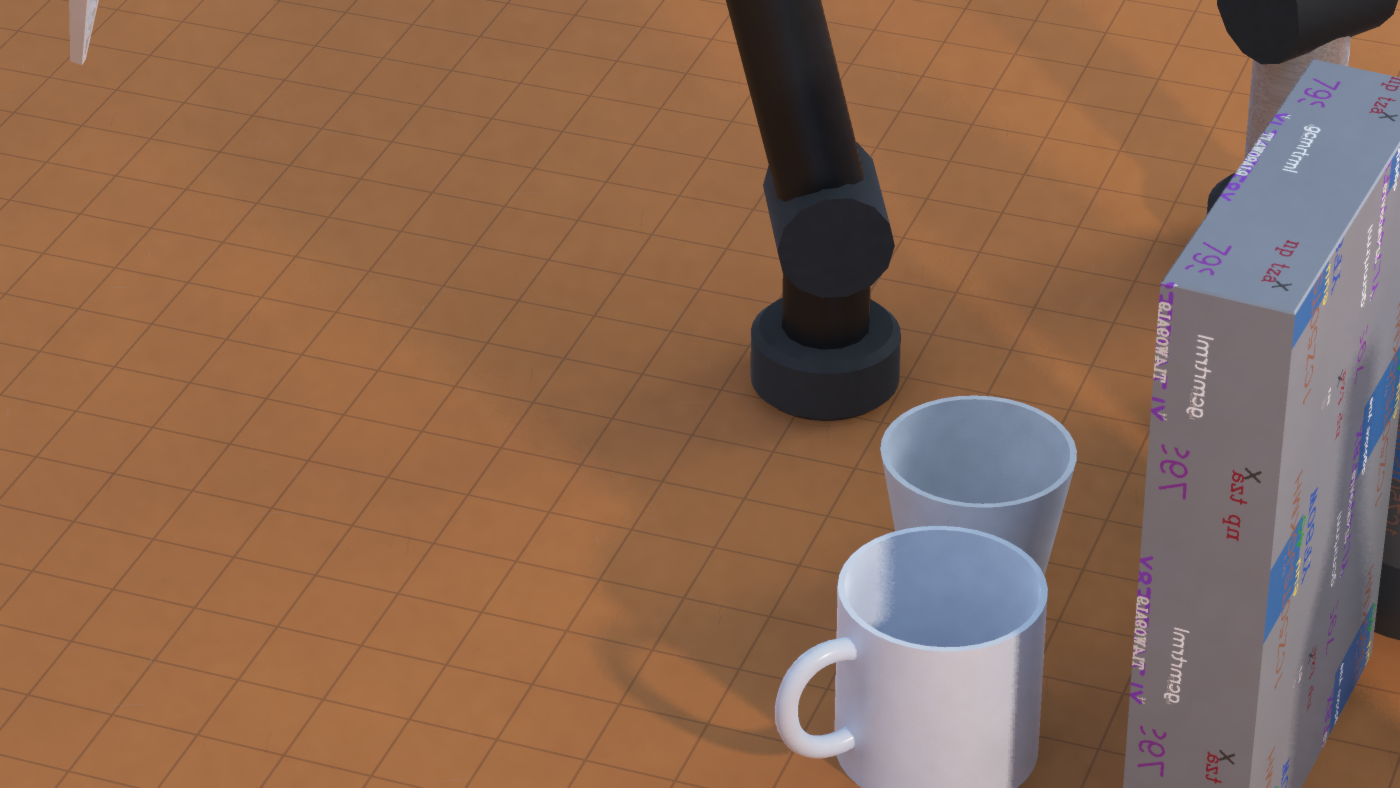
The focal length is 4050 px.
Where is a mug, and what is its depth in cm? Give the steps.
Pixel: (930, 690)
Edge pixels: (806, 651), (1042, 665)
Size in pixels = sqrt((1042 - 806)^2 + (665 - 651)^2) = 236 px
Real size ≈ 10.3 cm
Depth = focal length * real size / size in pixels = 4050 * 10.3 / 236 = 176.8 cm
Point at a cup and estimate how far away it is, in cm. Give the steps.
Pixel: (980, 469)
Edge pixels: (881, 443), (1065, 499)
Size in pixels = sqrt((1065 - 881)^2 + (499 - 443)^2) = 192 px
Real size ≈ 9.1 cm
Depth = focal length * real size / size in pixels = 4050 * 9.1 / 192 = 192.0 cm
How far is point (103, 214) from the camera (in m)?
2.186
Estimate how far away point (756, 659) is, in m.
1.862
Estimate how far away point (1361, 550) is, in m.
1.782
